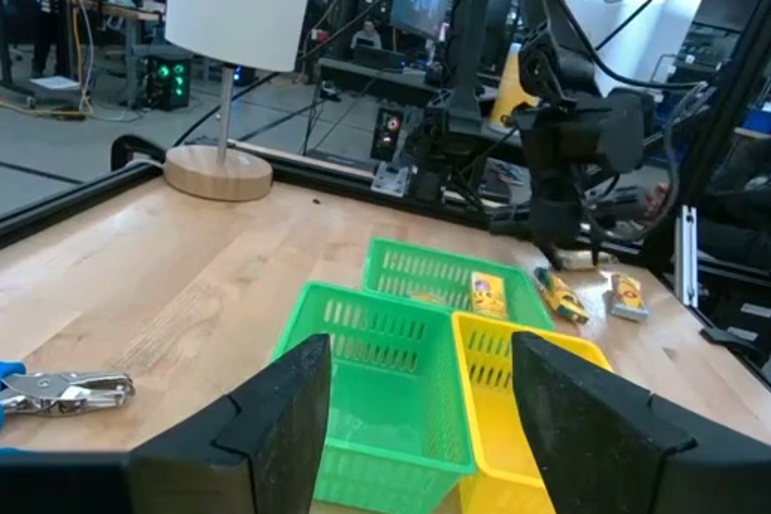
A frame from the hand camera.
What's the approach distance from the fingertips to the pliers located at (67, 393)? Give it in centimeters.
It's 13.3 cm.
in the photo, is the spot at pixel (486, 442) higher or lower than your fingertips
In the photo, the spot at pixel (486, 442) appears lower than the fingertips.
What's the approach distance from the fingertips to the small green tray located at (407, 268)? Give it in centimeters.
It's 35.0 cm.
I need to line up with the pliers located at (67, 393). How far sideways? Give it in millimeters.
183 mm left, more or less.
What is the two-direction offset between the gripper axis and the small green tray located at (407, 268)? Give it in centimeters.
You'd move 2.2 cm right and 10.8 cm down.
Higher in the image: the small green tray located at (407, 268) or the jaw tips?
The small green tray located at (407, 268) is higher in the image.
